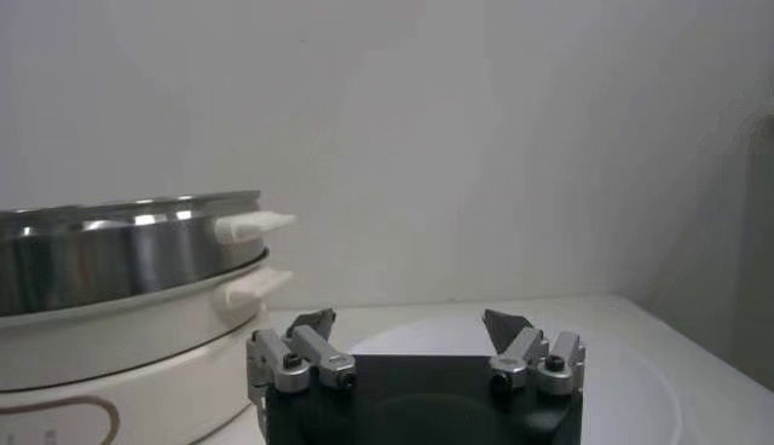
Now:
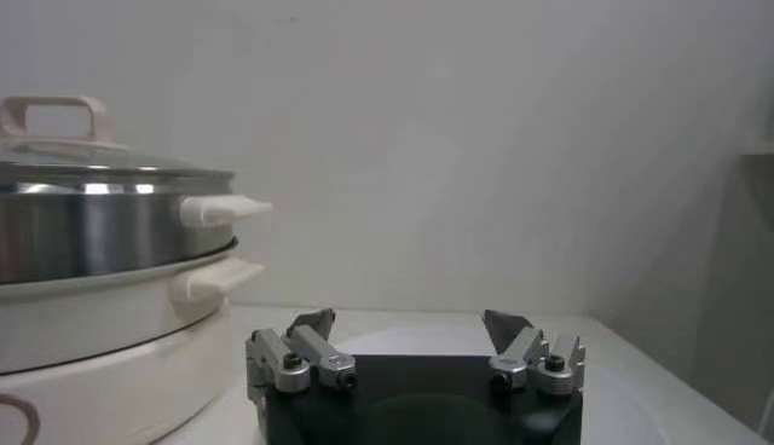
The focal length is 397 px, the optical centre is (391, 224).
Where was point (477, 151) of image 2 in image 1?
[489, 143]
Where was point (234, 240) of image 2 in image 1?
[265, 251]
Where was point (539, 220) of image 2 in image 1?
[558, 205]
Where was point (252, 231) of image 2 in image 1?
[284, 239]
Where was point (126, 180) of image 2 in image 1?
[168, 210]
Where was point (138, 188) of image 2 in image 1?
[178, 215]
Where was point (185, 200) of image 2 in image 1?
[218, 221]
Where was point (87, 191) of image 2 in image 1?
[137, 223]
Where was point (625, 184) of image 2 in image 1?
[644, 160]
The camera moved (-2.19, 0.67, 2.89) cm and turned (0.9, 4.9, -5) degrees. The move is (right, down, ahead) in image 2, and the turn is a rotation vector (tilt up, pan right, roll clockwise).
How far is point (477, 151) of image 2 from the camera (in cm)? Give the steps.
Match in image 1: (489, 143)
Lens distortion: small
Corrected for the turn = (489, 143) rotated by (-0.9, -4.9, 5) degrees = (460, 158)
Shift in x = 460 - 477 = -17 px
Pixels from centre = 460 - 391 = 69 px
Depth = (focal length * move right - pixels from centre * move ahead) / shift = (397 * (-2.19) - 69 * 2.89) / (-17) = (-869.43 - 199.41) / (-17) = -1068.84 / (-17) = 62.9 cm
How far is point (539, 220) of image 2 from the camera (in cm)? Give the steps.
Match in image 1: (558, 205)
Lens distortion: small
Corrected for the turn = (558, 205) rotated by (-0.9, -4.9, 5) degrees = (520, 224)
Shift in x = 520 - 539 = -19 px
Pixels from centre = 520 - 391 = 129 px
Depth = (focal length * move right - pixels from centre * move ahead) / shift = (397 * (-2.19) - 129 * 2.89) / (-19) = (-869.43 - 372.81) / (-19) = -1242.24 / (-19) = 65.4 cm
